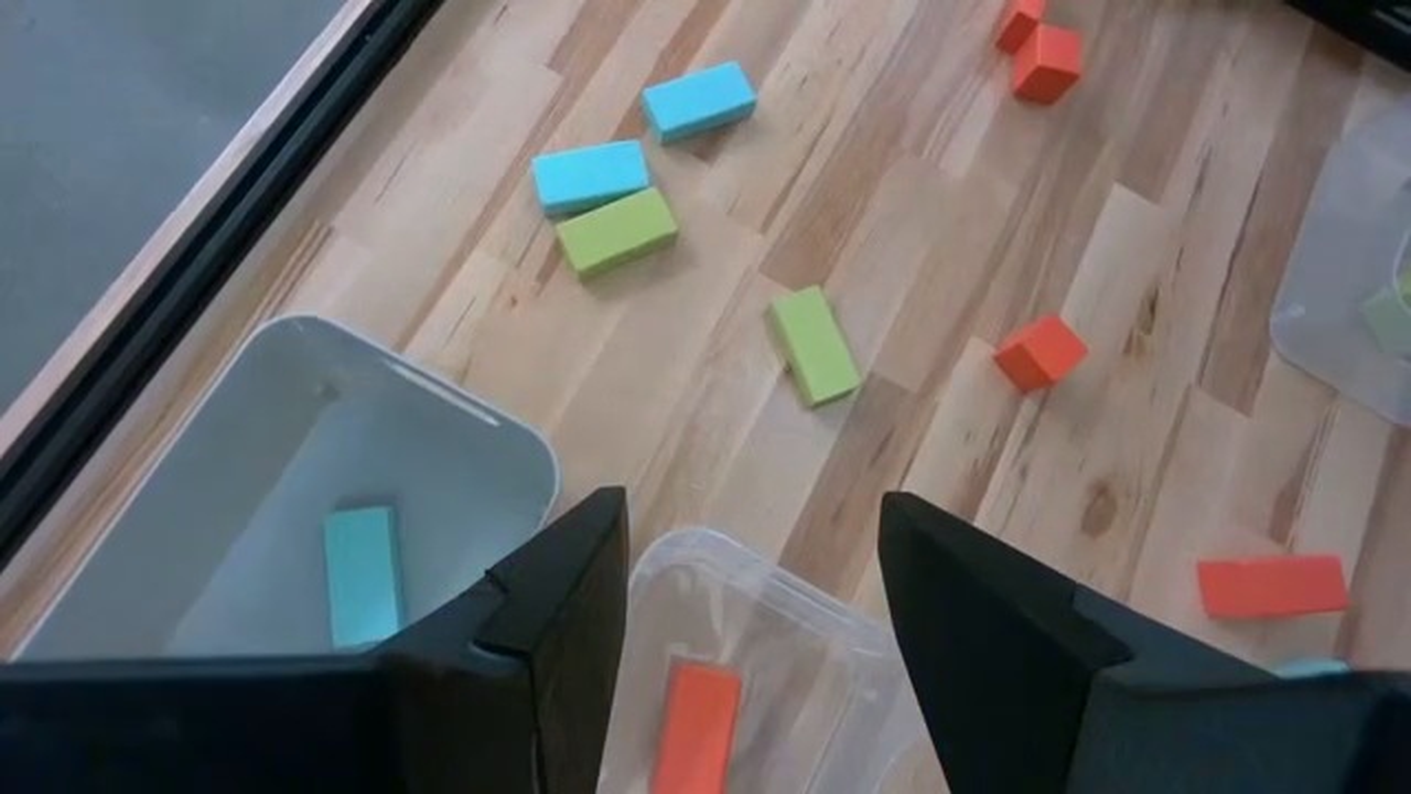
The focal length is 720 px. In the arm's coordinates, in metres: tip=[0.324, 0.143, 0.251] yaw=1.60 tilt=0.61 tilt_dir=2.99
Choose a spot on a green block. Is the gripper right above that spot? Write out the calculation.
Green block: at (614, 230)
Where the gripper would land: (669, 567)
Error right in the image ≈ -0.034 m
Error up in the image ≈ 0.176 m
Image right, in the arm's axes = (cos(yaw), sin(yaw)) = (cos(1.60), sin(1.60)) = (-0.029, 1.000)
Image up, in the arm's axes = (-sin(yaw), cos(yaw)) = (-1.000, -0.029)
Move = error right × image right + error up × image up = -0.034 × (-0.029, 1.000) + 0.176 × (-1.000, -0.029) = (-0.175, -0.039) m
Goal = tip + move = (0.324, 0.143) + (-0.175, -0.039) = (0.149, 0.104) m
Distance to move = √((-0.175)² + (-0.039)²) = 0.179 m
Lined up (within 0.02 m)? 0.179 ≥ 0.02, so no
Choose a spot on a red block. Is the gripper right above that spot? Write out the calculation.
Red block: at (1273, 583)
Where the gripper would land: (669, 567)
Error right in the image ≈ 0.322 m
Error up in the image ≈ -0.008 m
Image right, in the arm's axes = (cos(yaw), sin(yaw)) = (cos(1.60), sin(1.60)) = (-0.029, 1.000)
Image up, in the arm's axes = (-sin(yaw), cos(yaw)) = (-1.000, -0.029)
Move = error right × image right + error up × image up = 0.322 × (-0.029, 1.000) + (-0.008) × (-1.000, -0.029) = (-0.001, 0.322) m
Goal = tip + move = (0.324, 0.143) + (-0.001, 0.322) = (0.323, 0.465) m
Distance to move = √((-0.001)² + 0.322²) = 0.322 m
Lined up (within 0.02 m)? 0.322 ≥ 0.02, so no
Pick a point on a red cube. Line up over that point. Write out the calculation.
Red cube: at (1037, 349)
Where the gripper would land: (669, 567)
Error right in the image ≈ 0.196 m
Error up in the image ≈ 0.115 m
Image right, in the arm's axes = (cos(yaw), sin(yaw)) = (cos(1.60), sin(1.60)) = (-0.029, 1.000)
Image up, in the arm's axes = (-sin(yaw), cos(yaw)) = (-1.000, -0.029)
Move = error right × image right + error up × image up = 0.196 × (-0.029, 1.000) + 0.115 × (-1.000, -0.029) = (-0.121, 0.193) m
Goal = tip + move = (0.324, 0.143) + (-0.121, 0.193) = (0.203, 0.336) m
Distance to move = √((-0.121)² + 0.193²) = 0.228 m
Lined up to begin with (within 0.02 m)? 0.228 ≥ 0.02, so no
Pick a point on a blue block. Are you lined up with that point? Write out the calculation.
Blue block: at (591, 173)
Where the gripper would land: (669, 567)
Error right in the image ≈ -0.047 m
Error up in the image ≈ 0.209 m
Image right, in the arm's axes = (cos(yaw), sin(yaw)) = (cos(1.60), sin(1.60)) = (-0.029, 1.000)
Image up, in the arm's axes = (-sin(yaw), cos(yaw)) = (-1.000, -0.029)
Move = error right × image right + error up × image up = -0.047 × (-0.029, 1.000) + 0.209 × (-1.000, -0.029) = (-0.208, -0.053) m
Goal = tip + move = (0.324, 0.143) + (-0.208, -0.053) = (0.116, 0.090) m
Distance to move = √((-0.208)² + (-0.053)²) = 0.215 m
Lined up (within 0.02 m)? 0.215 ≥ 0.02, so no
